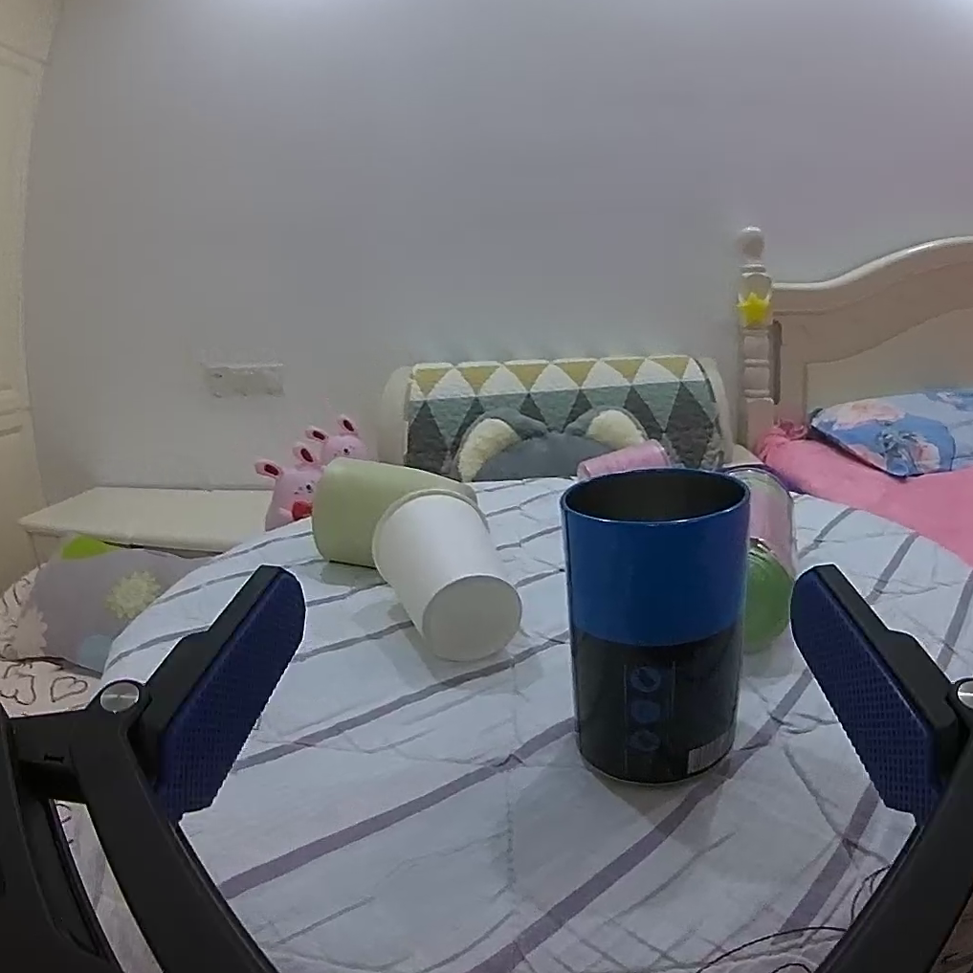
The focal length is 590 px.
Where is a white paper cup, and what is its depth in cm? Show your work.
Pixel: (431, 544)
Endpoints: (402, 605), (493, 545)
Size in the image = √((493 - 402)² + (605 - 545)²) = 109 px
Real size ≈ 5.5 cm
Depth = focal length × real size / size in the image = 590 × 5.5 / 109 = 29.8 cm
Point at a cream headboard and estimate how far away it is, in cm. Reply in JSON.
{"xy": [958, 311], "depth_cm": 131.9}
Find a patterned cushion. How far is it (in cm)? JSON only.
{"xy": [665, 393], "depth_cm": 122.5}
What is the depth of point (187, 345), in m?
1.385
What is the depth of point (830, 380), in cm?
134.7
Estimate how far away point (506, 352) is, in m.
1.378
